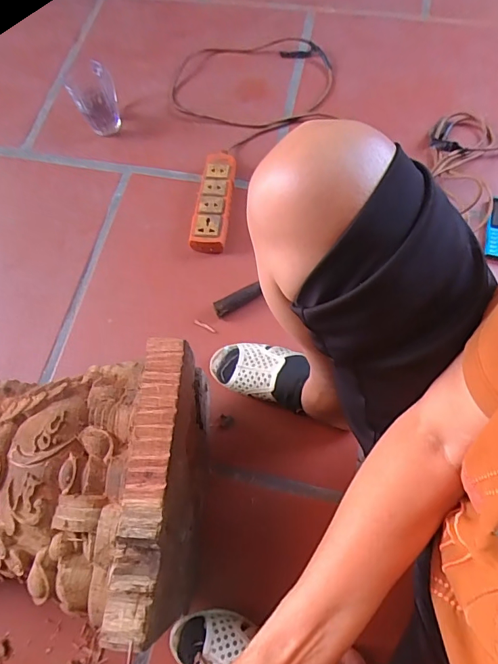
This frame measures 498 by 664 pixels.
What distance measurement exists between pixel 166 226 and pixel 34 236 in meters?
0.24

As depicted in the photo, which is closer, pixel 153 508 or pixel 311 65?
pixel 153 508

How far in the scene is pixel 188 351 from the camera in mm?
488

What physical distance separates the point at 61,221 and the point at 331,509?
687 millimetres

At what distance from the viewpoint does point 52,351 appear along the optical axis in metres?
0.73

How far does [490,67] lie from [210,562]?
112.4 centimetres

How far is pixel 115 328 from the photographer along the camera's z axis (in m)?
0.72

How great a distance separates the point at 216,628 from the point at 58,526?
23.9 cm

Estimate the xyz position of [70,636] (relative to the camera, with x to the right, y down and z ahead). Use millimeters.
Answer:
(-236, 403, 562)

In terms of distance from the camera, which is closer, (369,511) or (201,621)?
(369,511)

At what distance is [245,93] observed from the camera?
94.9 centimetres

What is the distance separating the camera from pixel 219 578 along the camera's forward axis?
574 millimetres

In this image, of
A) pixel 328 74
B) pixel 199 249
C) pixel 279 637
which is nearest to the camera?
pixel 279 637

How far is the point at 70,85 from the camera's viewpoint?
83.0 cm

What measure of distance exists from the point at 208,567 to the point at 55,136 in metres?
0.88

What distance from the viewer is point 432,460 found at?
0.32m

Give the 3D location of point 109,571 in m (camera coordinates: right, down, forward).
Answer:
(-0.130, 0.224, 0.398)

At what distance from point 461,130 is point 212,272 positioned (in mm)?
558

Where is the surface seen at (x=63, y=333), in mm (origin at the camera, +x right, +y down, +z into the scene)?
(-320, 3, 733)

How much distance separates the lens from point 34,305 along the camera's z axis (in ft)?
2.44

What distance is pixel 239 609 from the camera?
0.56 meters

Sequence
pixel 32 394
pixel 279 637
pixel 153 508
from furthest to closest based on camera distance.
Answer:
pixel 32 394, pixel 153 508, pixel 279 637
